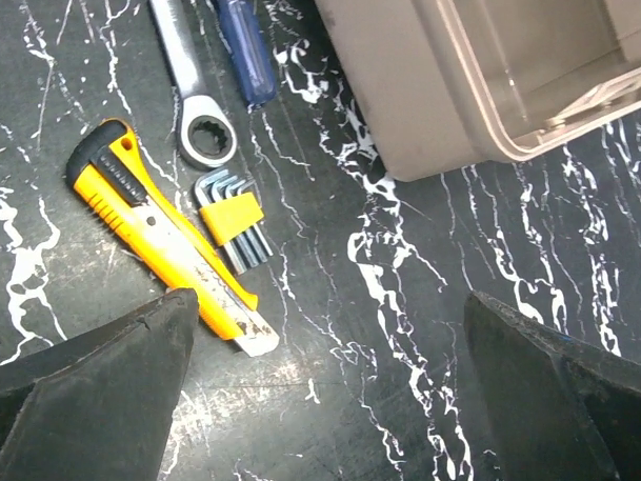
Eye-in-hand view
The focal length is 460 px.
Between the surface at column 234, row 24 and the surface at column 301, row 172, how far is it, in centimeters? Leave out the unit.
9.6
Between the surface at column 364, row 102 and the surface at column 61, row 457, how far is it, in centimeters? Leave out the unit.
27.8
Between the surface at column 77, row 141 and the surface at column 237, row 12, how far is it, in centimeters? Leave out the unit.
12.1
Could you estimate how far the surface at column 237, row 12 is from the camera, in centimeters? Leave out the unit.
27.5
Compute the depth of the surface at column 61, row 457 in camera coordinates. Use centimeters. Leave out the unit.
7.7
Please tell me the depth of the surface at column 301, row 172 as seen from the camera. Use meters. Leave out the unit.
0.296
